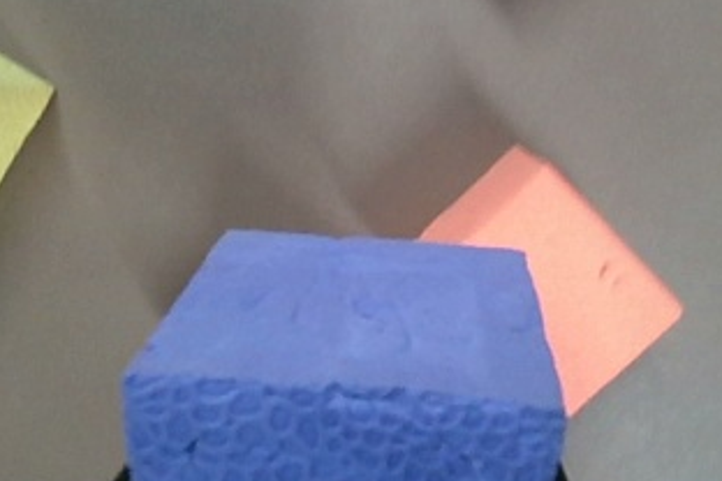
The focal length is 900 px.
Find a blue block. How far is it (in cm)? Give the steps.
Pixel: (343, 403)
Edges: (130, 461), (558, 461)
Apparent size = 558 − 130 = 428 px
Physical size ≈ 5.7 cm
Distance = focal length × physical size / apparent size = 900 × 5.7 / 428 = 12.0 cm
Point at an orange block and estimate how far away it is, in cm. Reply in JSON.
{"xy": [605, 308], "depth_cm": 25.6}
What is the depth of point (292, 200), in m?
0.315
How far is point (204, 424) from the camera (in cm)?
11.7
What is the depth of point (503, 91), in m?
0.314
